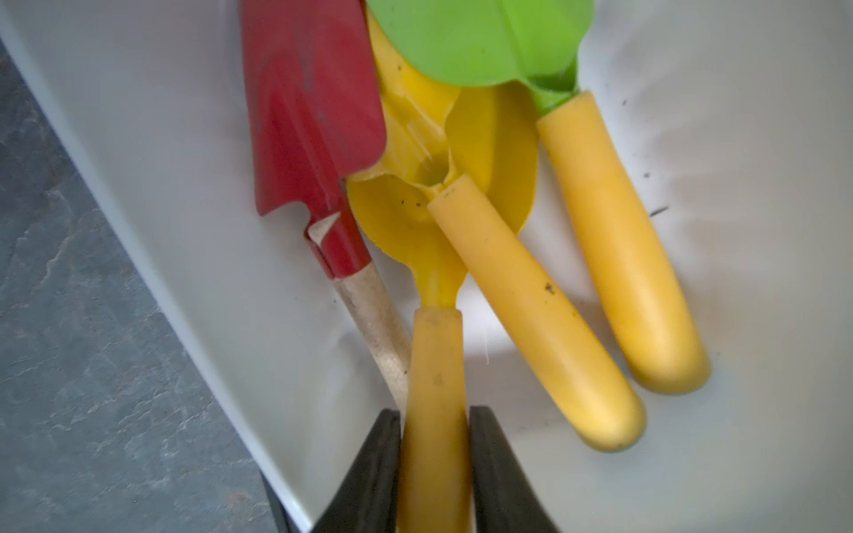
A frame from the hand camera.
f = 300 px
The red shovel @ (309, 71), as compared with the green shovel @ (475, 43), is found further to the left in the image.
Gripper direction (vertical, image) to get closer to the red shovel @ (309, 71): up.
